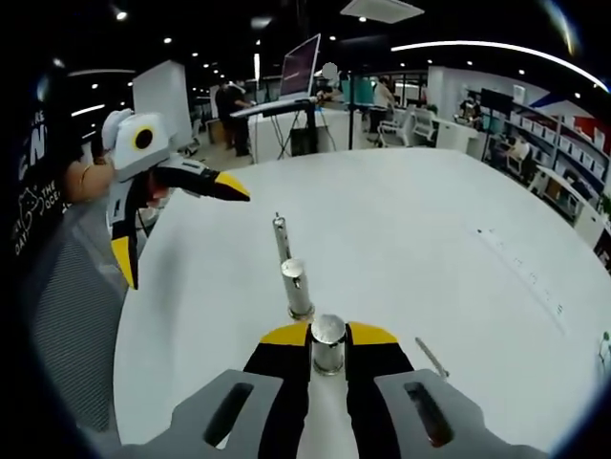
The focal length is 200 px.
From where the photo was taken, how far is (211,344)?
0.16 metres

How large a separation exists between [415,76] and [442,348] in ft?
21.68

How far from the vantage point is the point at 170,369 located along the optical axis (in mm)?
125

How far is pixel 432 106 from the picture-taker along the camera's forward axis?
3.13m

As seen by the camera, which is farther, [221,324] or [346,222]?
[346,222]

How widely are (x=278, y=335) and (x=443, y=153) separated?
89.7cm

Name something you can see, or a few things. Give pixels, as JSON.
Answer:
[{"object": "thin wire", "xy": [430, 359]}]

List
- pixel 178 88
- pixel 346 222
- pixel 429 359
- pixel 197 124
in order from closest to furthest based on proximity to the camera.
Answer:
pixel 429 359 < pixel 346 222 < pixel 178 88 < pixel 197 124

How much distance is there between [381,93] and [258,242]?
381.4 centimetres

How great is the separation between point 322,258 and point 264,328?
0.364 ft

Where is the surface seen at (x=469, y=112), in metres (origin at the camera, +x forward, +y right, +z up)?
(2.735, 3.115, 2.507)

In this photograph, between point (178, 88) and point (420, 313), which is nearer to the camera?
point (420, 313)

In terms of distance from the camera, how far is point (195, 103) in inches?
132.00

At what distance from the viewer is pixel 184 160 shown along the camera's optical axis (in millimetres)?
206

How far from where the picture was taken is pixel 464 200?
0.37 meters

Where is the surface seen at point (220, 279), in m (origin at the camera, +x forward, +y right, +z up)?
(0.224, -0.121, -0.057)

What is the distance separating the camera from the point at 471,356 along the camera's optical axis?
129 mm

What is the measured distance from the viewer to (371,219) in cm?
31.3
